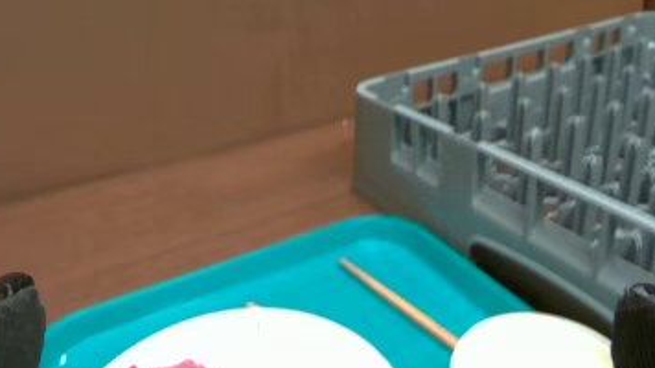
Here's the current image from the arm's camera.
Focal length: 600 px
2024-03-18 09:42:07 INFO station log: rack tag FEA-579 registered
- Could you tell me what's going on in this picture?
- A teal tray with a wooden chopstick and round white dishes sits on a brown surface beside a grey plastic rack, with dark gripper tips at the lower edges.
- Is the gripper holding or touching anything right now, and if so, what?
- Nothing that I can see
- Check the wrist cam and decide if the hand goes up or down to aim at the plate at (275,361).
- Down.
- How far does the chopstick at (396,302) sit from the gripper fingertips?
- Around 34.1 cm.
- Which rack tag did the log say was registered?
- The log says rack tag FEA-579 was registered.
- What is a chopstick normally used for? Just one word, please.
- Eating
